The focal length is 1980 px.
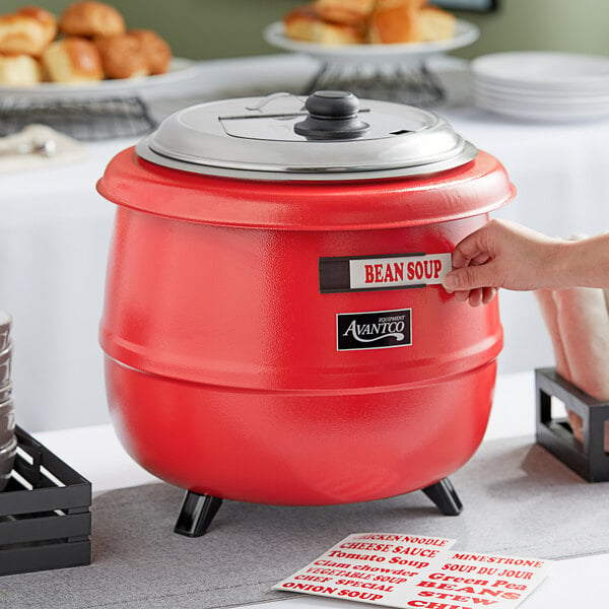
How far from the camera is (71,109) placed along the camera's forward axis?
4.14 metres

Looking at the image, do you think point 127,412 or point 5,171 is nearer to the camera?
point 127,412

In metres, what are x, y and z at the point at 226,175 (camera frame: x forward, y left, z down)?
(1.53, 0.06, -0.10)

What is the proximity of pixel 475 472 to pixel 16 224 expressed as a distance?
1.44 metres

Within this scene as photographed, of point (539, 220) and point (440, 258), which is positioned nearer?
point (440, 258)

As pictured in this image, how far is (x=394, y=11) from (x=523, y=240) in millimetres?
2467

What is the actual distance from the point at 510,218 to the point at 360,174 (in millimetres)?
2178

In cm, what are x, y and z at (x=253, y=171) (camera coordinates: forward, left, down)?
(152, 4, -10)

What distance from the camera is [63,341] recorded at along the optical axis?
10.8 ft

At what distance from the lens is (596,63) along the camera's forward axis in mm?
4205

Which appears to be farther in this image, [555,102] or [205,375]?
[555,102]

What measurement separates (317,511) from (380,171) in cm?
39

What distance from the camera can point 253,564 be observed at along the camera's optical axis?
1.61 metres

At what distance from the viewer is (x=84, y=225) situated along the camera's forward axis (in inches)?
127

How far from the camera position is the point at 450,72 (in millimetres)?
5002

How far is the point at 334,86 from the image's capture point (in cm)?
440

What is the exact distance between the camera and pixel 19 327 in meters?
3.26

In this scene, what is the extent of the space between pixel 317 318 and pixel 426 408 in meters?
0.14

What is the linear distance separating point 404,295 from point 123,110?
8.70ft

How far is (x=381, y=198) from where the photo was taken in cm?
149

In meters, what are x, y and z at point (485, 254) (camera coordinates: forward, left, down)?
(1.61, -0.15, -0.04)
